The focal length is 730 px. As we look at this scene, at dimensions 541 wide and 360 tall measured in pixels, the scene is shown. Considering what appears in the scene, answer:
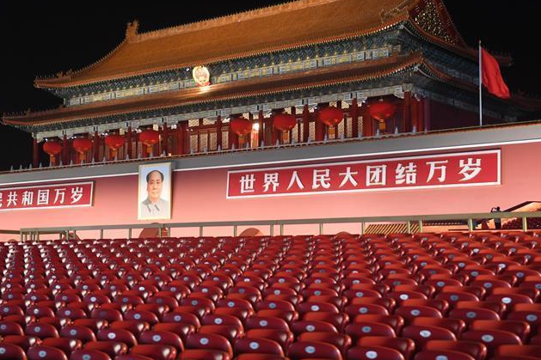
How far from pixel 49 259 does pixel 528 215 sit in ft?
20.9

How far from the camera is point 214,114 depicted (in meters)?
19.1

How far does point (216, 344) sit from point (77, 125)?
58.5 feet

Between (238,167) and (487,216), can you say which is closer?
(487,216)

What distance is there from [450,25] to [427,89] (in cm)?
321

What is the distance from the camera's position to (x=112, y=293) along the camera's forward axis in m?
6.82

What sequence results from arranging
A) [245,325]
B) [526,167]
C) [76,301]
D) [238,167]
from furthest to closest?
[238,167], [526,167], [76,301], [245,325]

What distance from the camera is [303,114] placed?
17.9 meters

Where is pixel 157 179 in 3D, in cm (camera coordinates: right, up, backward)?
(-258, 2, -1661)

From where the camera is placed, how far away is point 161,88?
20825 mm

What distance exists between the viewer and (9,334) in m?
5.49

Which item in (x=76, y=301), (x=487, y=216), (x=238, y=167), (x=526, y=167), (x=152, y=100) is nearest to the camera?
(x=76, y=301)

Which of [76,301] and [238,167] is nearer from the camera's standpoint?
[76,301]

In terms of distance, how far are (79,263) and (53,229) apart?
3.98m

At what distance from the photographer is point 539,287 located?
579cm

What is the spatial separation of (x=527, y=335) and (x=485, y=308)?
546mm

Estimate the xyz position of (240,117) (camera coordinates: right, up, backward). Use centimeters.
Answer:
(-78, 162, -1887)

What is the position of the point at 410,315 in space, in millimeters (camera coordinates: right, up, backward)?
(971, -942, -5101)

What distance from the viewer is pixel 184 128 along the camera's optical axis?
19.9 metres

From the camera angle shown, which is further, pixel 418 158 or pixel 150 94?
pixel 150 94

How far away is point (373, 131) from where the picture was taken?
56.3ft

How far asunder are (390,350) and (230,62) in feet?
53.1

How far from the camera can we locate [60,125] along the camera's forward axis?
21.6 meters
